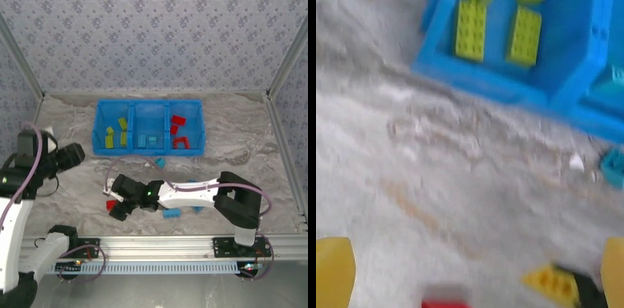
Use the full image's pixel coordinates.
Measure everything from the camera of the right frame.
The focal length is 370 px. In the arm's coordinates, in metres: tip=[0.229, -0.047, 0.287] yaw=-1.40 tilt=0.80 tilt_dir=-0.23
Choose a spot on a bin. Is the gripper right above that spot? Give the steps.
Bin: at (582, 70)
Where the gripper would land: (366, 232)
Gap right in the image ≈ 0.174 m
Gap up in the image ≈ 0.145 m
Image right, in the arm's axes = (cos(yaw), sin(yaw)) = (cos(-1.40), sin(-1.40)) = (0.170, -0.985)
Image up, in the arm's axes = (-sin(yaw), cos(yaw)) = (0.985, 0.170)
Move = gap right · image right + gap up · image up = 0.174 · (0.170, -0.985) + 0.145 · (0.985, 0.170) = (0.172, -0.147) m
New position = tip + move = (0.229, -0.047) + (0.172, -0.147) = (0.401, -0.194) m
Length of the move = √(0.172² + (-0.147)²) = 0.226 m
Lined up (within 0.02 m)? 0.226 ≥ 0.02, so no
